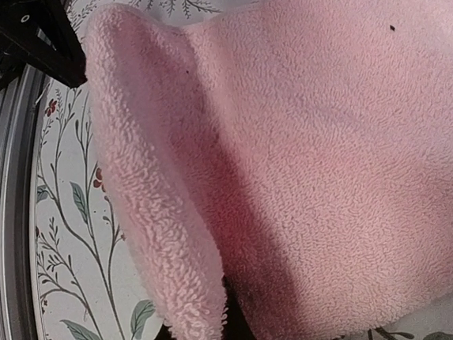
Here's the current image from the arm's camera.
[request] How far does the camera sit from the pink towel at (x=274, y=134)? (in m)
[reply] About 0.098 meters from the camera.
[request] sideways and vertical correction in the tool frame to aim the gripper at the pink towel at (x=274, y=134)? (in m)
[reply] Move the gripper 0.026 meters to the right and 0.050 meters up.
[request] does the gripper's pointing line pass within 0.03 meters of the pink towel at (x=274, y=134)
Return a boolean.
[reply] false
